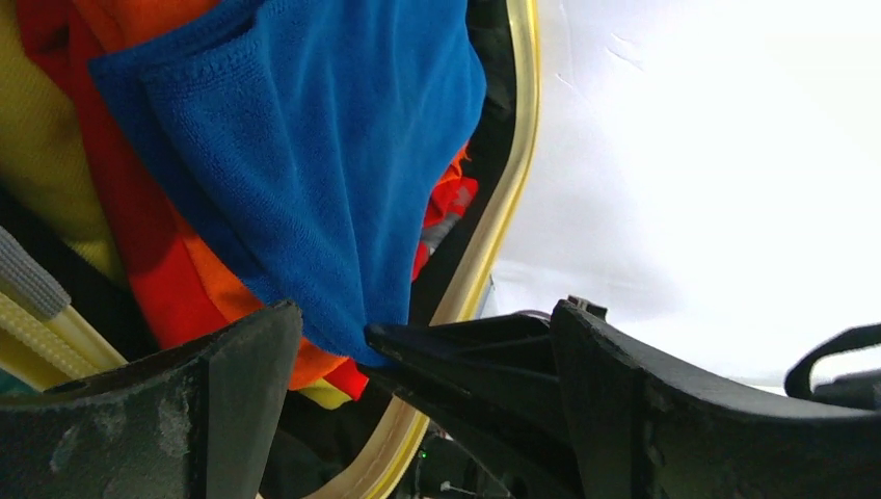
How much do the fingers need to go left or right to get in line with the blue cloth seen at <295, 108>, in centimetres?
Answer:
5.1 centimetres to the left
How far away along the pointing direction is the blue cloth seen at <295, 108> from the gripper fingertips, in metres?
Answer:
about 0.072 metres
